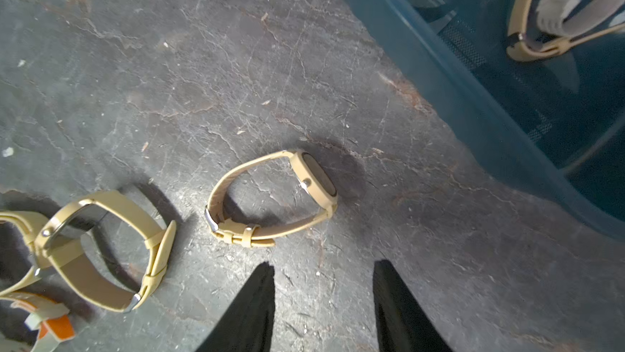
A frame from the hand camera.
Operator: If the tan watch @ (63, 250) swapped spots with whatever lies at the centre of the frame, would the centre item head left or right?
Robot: left
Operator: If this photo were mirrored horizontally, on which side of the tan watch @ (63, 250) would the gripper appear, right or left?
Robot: left
